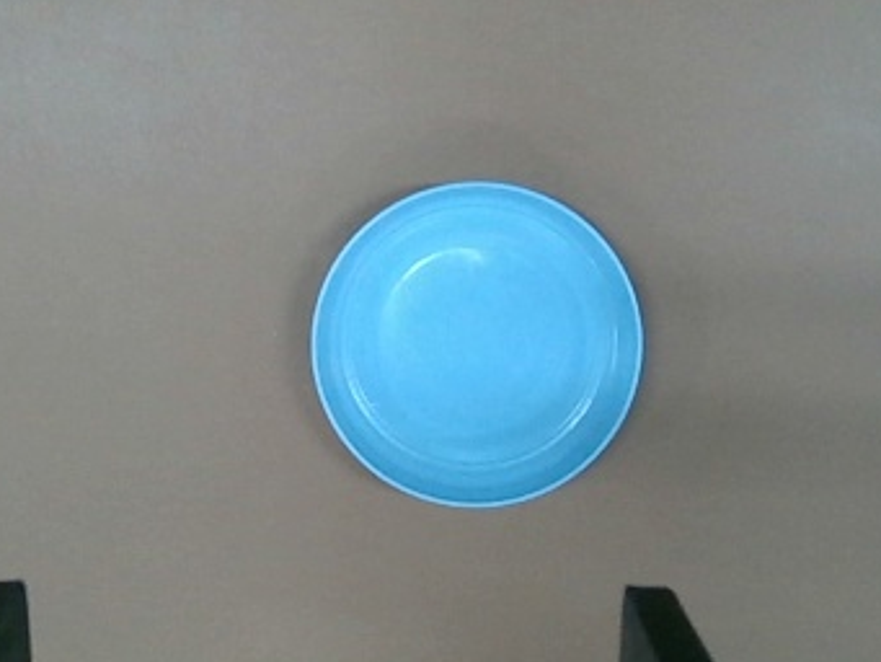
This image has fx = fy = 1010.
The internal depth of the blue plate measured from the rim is 0.02 m.
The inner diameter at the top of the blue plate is 0.19 m.
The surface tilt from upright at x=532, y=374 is 89 degrees.
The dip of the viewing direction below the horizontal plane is 80 degrees.
